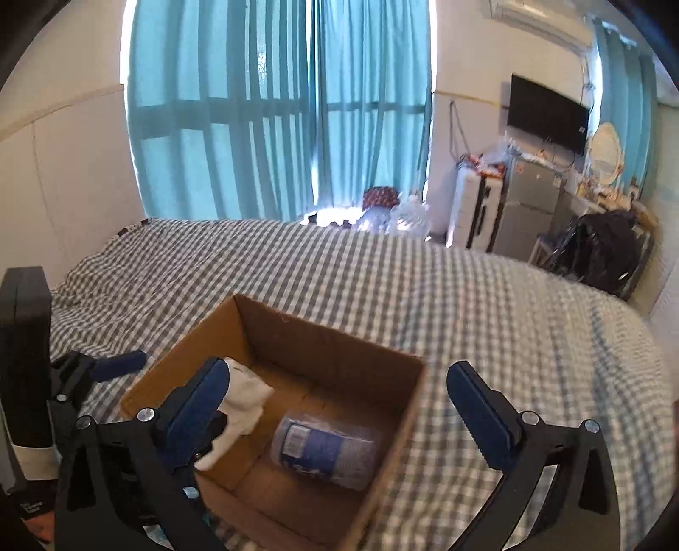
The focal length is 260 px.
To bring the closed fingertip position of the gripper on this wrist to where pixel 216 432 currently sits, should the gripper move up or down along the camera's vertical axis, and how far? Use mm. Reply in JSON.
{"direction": "down", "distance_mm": 57}

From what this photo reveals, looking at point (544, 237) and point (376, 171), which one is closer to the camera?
point (544, 237)

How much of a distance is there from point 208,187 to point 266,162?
479 mm

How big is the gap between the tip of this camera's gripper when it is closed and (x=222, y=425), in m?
0.094

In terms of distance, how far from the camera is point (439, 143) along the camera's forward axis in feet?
5.449

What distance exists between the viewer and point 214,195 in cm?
104.7

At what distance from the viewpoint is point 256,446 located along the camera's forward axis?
0.769ft

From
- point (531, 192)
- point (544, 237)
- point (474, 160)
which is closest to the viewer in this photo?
point (544, 237)

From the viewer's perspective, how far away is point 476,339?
12.31 inches

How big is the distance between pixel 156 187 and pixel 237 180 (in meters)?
0.475

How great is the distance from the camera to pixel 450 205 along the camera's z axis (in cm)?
188.4

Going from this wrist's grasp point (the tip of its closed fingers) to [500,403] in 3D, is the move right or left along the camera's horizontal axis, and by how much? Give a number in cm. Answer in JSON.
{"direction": "right", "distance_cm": 5.3}

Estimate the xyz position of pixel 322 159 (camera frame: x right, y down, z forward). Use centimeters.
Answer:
(-13.9, -104.6, 201.1)

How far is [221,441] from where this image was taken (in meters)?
0.206

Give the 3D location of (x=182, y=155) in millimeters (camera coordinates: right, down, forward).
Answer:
(-632, -523, 824)

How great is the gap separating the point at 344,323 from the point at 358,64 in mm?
2108

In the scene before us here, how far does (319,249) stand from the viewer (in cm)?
48.9

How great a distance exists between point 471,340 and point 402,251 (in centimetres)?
21.8

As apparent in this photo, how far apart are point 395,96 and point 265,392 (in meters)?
2.156

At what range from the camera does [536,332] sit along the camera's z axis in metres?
0.314

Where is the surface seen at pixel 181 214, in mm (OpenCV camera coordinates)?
(-661, -294, 929)

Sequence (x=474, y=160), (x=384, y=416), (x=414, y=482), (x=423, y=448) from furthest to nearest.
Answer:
(x=474, y=160), (x=384, y=416), (x=423, y=448), (x=414, y=482)

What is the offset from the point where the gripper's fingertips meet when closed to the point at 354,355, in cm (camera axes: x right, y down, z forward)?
(1.3, 2.9, 10.6)

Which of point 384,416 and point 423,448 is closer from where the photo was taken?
point 423,448

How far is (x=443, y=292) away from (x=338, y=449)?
281 mm

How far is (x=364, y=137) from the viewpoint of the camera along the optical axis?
1.879m
